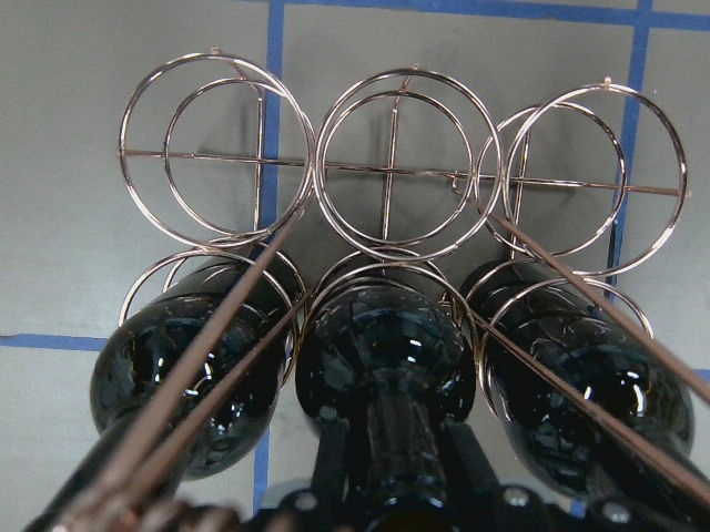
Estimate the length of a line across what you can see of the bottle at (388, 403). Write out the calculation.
Physical size ≈ 6.6 cm
Edge pixels: (301, 403), (472, 403)
Size in pixels = 472 - 301 = 171 px
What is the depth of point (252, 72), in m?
0.329
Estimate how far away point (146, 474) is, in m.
0.130
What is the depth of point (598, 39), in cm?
32.7
